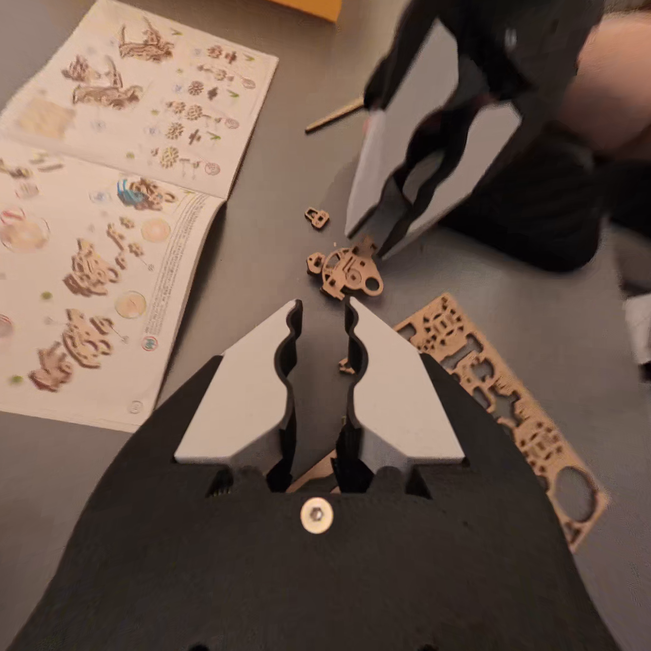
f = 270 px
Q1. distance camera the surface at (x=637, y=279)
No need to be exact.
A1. 0.40 m

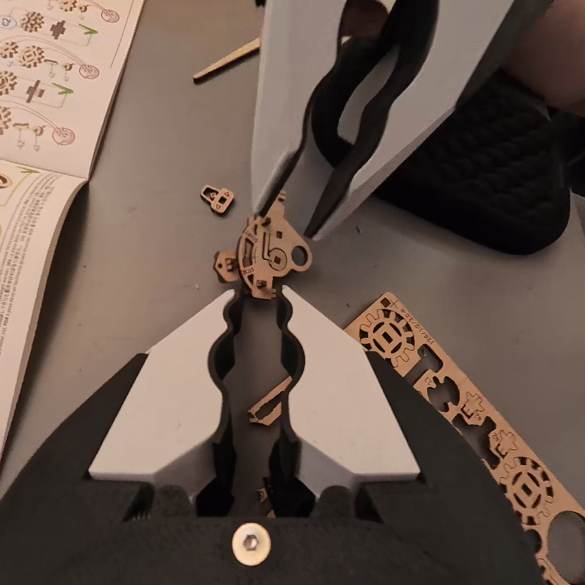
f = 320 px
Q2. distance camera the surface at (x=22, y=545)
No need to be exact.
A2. 0.05 m

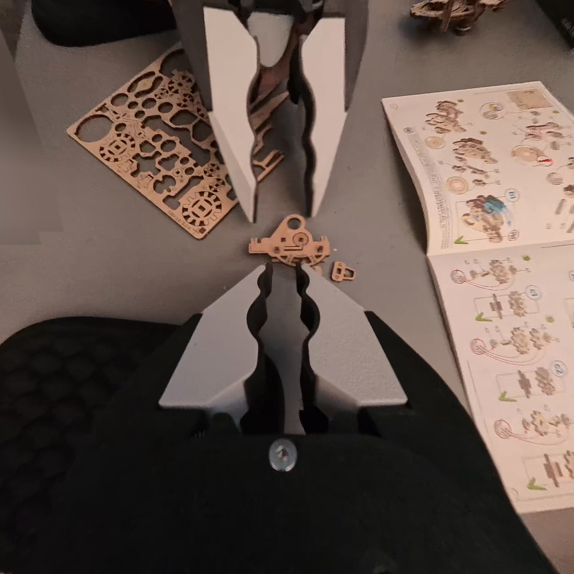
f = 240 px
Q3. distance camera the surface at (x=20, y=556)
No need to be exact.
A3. 0.12 m

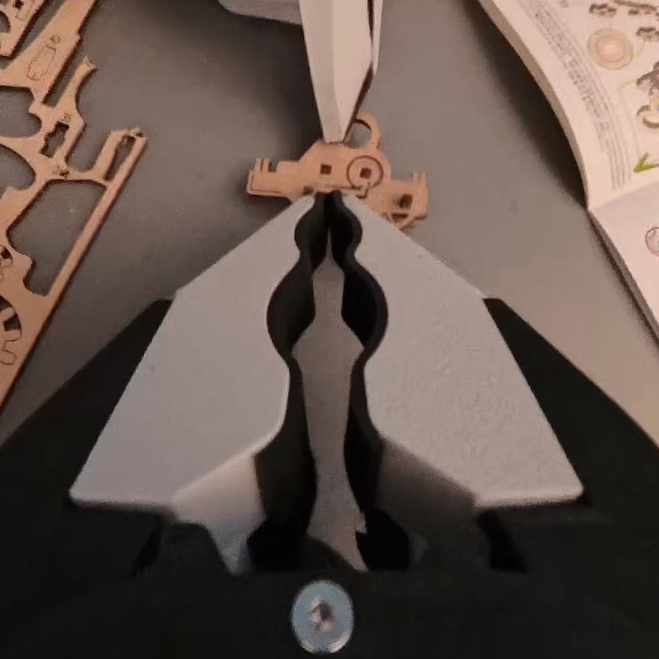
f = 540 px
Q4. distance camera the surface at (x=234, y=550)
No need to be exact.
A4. 0.08 m

